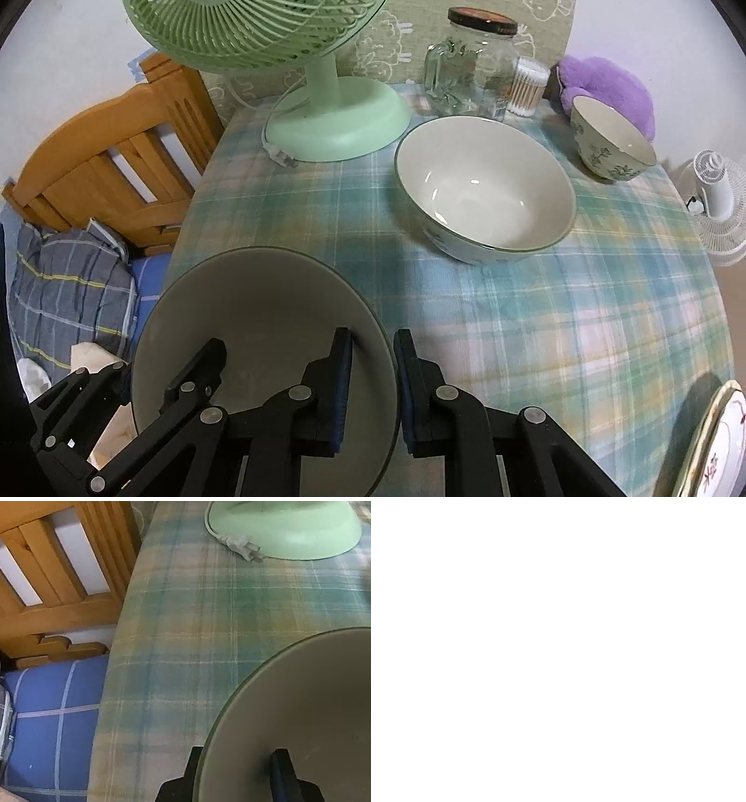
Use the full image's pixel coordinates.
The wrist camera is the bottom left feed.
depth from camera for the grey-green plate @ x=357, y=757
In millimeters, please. ~113 millimeters
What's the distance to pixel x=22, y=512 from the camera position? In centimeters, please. ~37.8 centimeters
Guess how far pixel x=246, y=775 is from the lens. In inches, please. ~3.8 inches
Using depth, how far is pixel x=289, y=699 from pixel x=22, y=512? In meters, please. ~0.467 meters
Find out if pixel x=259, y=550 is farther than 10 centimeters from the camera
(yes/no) Yes
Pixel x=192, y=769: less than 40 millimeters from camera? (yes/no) No
